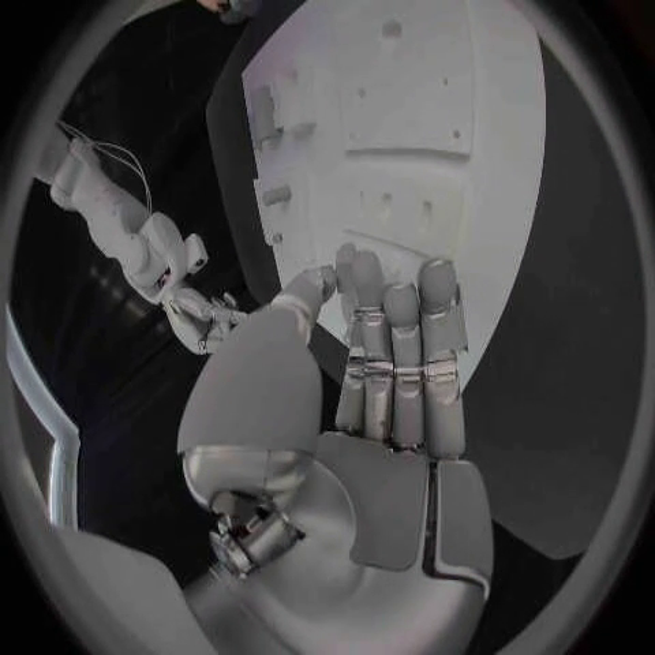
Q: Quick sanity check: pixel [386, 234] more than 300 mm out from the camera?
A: no
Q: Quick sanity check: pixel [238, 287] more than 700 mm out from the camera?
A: yes
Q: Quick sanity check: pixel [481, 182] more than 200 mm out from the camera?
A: no
